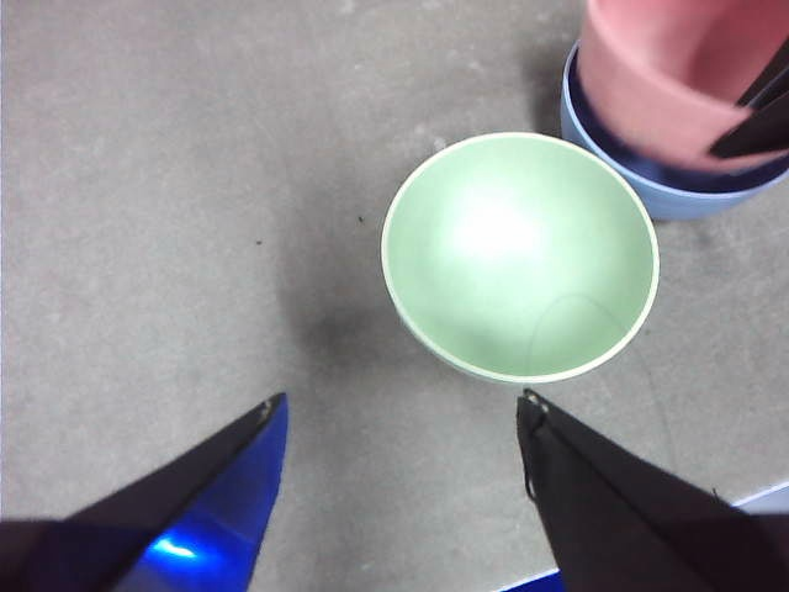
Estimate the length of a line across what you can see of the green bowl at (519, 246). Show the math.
True size ≈ 14.9 cm
Opposite edges: (382, 258), (657, 258)
Size in the image = 657 - 382 = 275 px
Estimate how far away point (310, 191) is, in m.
0.414
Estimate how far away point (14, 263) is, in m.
0.401
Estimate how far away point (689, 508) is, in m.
0.079
